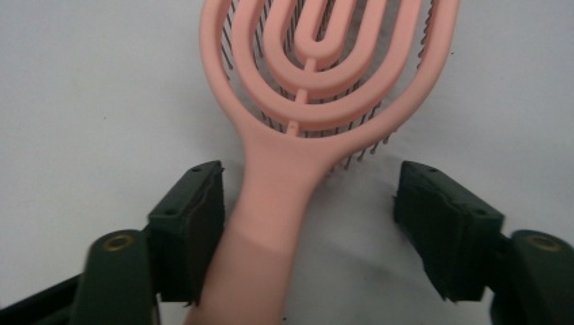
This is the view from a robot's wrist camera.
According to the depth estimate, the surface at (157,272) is sixty-two millimetres from the camera.
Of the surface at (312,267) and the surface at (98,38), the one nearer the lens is the surface at (312,267).
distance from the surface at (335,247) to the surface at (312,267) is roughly eleven millimetres
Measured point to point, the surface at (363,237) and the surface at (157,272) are sixty-eight millimetres apart.
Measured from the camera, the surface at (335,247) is one hundred two millimetres away.
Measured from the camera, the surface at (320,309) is ninety-seven millimetres away.
